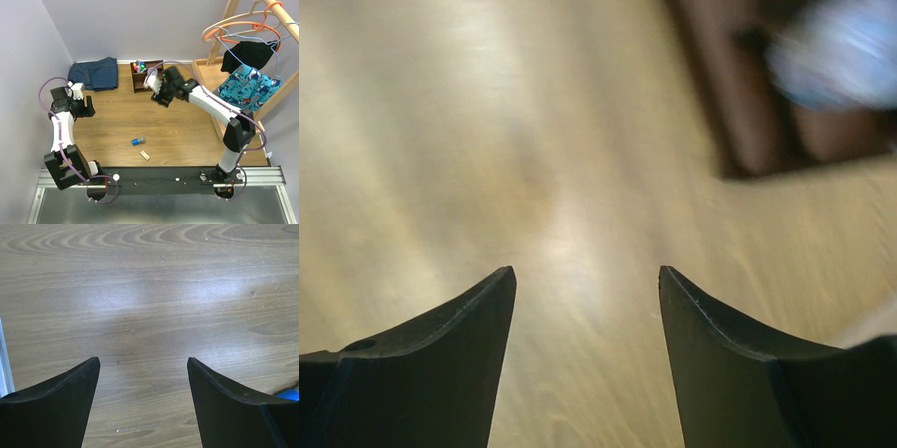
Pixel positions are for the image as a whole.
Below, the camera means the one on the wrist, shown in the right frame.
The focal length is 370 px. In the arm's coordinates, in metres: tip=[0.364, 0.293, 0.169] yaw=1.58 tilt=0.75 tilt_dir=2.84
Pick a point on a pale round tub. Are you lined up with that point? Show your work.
Pale round tub: at (836, 56)
Spot straight below the gripper: (540, 221)
Error right in the image ≈ 0.143 m
Error up in the image ≈ 0.100 m
Image right, in the arm's axes = (cos(yaw), sin(yaw)) = (cos(1.58), sin(1.58)) = (-0.009, 1.000)
Image up, in the arm's axes = (-sin(yaw), cos(yaw)) = (-1.000, -0.009)
Move = error right * image right + error up * image up = 0.143 * (-0.009, 1.000) + 0.100 * (-1.000, -0.009) = (-0.101, 0.142) m
New position = tip + move = (0.364, 0.293) + (-0.101, 0.142) = (0.263, 0.435) m
Length of the move = sqrt((-0.101)^2 + 0.142^2) = 0.174 m
Lined up (within 0.02 m)? 0.174 >= 0.02, so no
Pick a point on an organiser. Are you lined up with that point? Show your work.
Organiser: at (747, 121)
Spot straight below the gripper: (540, 221)
Error right in the image ≈ 0.153 m
Error up in the image ≈ 0.076 m
Image right, in the arm's axes = (cos(yaw), sin(yaw)) = (cos(1.58), sin(1.58)) = (-0.009, 1.000)
Image up, in the arm's axes = (-sin(yaw), cos(yaw)) = (-1.000, -0.009)
Move = error right * image right + error up * image up = 0.153 * (-0.009, 1.000) + 0.076 * (-1.000, -0.009) = (-0.077, 0.152) m
New position = tip + move = (0.364, 0.293) + (-0.077, 0.152) = (0.287, 0.445) m
Length of the move = sqrt((-0.077)^2 + 0.152^2) = 0.170 m
Lined up (within 0.02 m)? 0.170 >= 0.02, so no
